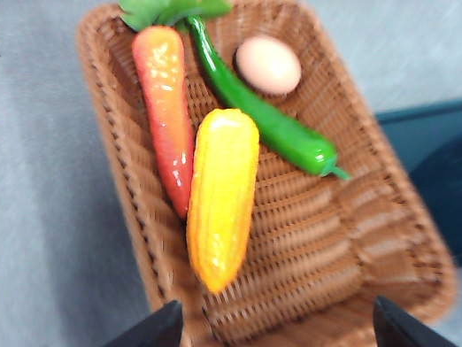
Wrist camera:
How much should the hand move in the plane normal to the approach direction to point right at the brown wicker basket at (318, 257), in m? Move the gripper 0.030 metres to the right and 0.076 metres down.
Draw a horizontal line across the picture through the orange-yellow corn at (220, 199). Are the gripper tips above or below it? The gripper tips appear below the orange-yellow corn at (220, 199) in the picture.
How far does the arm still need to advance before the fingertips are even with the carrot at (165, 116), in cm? 19.1 centimetres more.
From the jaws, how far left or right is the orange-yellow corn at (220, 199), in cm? 4.1 centimetres to the left.
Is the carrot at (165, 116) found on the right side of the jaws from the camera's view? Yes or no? no
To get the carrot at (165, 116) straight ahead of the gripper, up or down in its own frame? To aim directly at the carrot at (165, 116), the end effector must shift, in its own frame, up.
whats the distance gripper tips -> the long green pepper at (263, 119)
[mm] Approximately 237 millimetres.
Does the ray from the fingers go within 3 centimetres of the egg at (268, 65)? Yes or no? no
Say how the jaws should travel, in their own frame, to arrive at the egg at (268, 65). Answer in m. The hand-frame displacement from the fingertips to the egg at (268, 65) is 0.010 metres to the left, 0.069 metres up and 0.265 metres forward.
